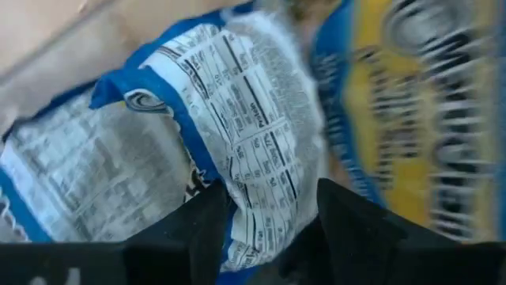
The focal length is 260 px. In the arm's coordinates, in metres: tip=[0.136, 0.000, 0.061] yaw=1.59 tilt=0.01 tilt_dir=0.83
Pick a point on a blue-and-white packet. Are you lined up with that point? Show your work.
Blue-and-white packet: at (253, 142)
Spot straight below the gripper: (275, 188)
Gap right in the picture ≈ -0.010 m
Gap up in the picture ≈ 0.021 m
Picture right, in the arm's axes = (cos(yaw), sin(yaw)) = (cos(1.59), sin(1.59)) = (-0.019, 1.000)
Picture up, in the arm's axes = (-sin(yaw), cos(yaw)) = (-1.000, -0.019)
Move = gap right × picture right + gap up × picture up = -0.010 × (-0.019, 1.000) + 0.021 × (-1.000, -0.019) = (-0.021, -0.010) m
Goal = tip + move = (0.136, 0.000) + (-0.021, -0.010) = (0.115, -0.010) m
Distance to move = √((-0.021)² + (-0.010)²) = 0.023 m
Lined up (within 0.02 m)? 0.023 ≥ 0.02, so no
